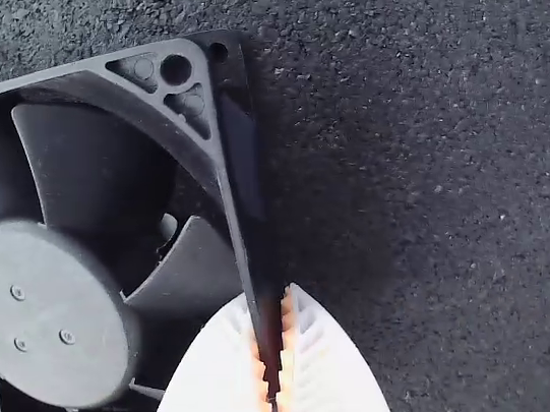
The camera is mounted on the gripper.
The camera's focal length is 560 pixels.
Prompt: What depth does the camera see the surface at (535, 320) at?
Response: approximately 11.6 centimeters

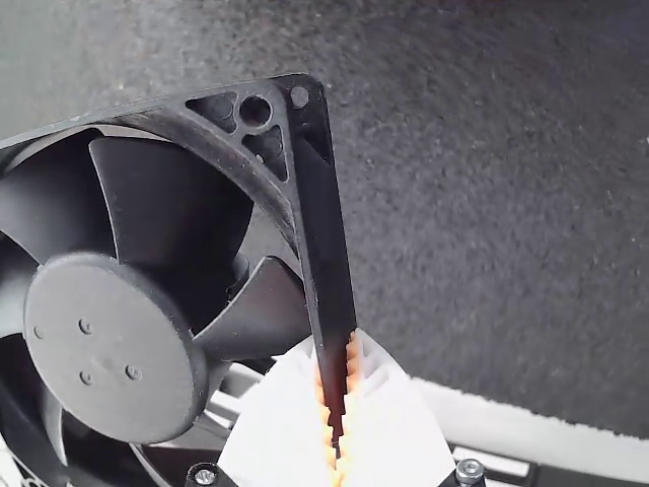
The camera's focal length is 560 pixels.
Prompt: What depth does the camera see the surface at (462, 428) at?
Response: approximately 25.6 centimeters

